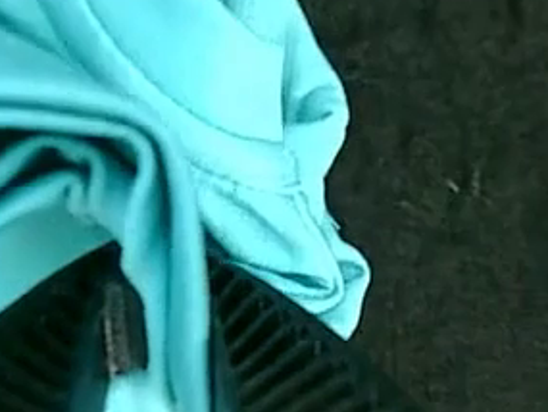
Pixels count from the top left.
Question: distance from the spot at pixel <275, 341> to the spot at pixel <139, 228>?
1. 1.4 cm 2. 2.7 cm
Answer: 2.

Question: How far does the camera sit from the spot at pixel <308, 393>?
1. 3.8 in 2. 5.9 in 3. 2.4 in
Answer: 1.

